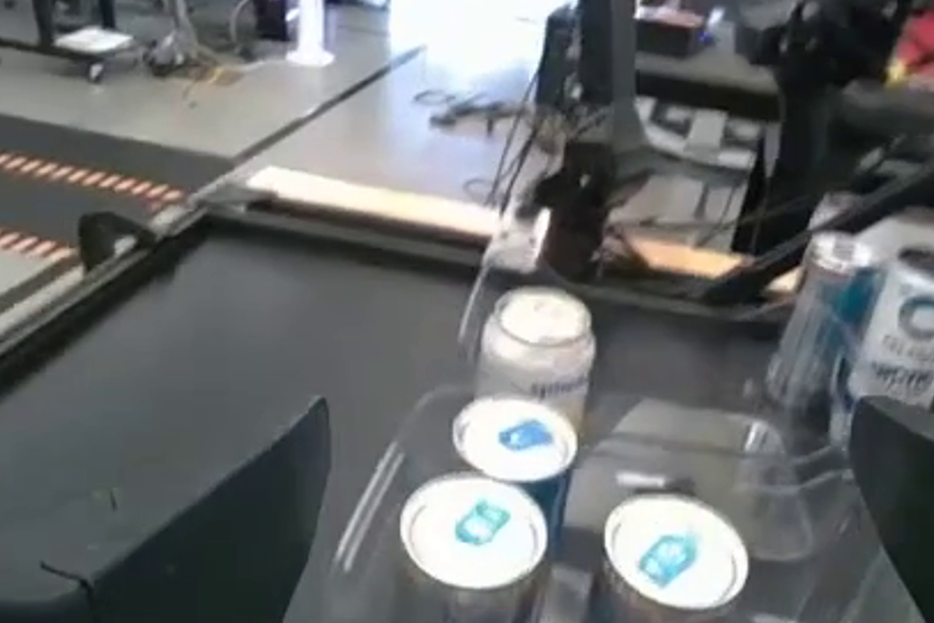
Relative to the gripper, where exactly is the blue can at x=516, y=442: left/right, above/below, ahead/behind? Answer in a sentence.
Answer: The TCP reaches the blue can at x=516, y=442 after a tool-frame translation of 0.018 meters to the left, 0.104 meters down and 0.174 meters forward.
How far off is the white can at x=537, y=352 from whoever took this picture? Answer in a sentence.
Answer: The camera is separated from the white can at x=537, y=352 by 0.410 meters.
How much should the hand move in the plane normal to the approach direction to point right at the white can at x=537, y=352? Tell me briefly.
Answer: Move 0.010 meters to the left and 0.110 meters down.
